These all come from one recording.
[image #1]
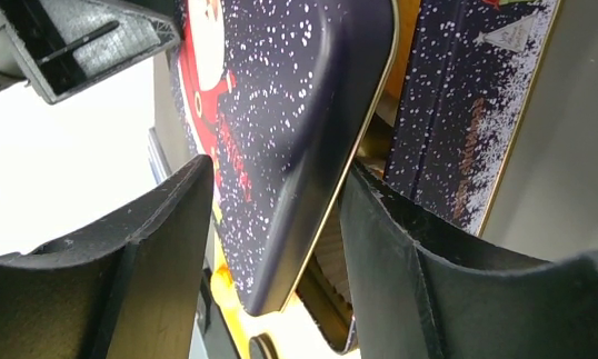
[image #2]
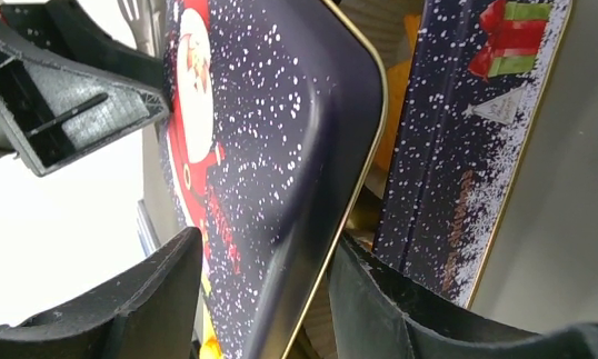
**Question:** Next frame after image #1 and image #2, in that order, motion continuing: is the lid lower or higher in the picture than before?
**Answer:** lower

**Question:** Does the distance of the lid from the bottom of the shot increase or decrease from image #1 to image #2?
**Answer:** decrease

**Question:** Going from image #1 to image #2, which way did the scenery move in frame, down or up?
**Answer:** down

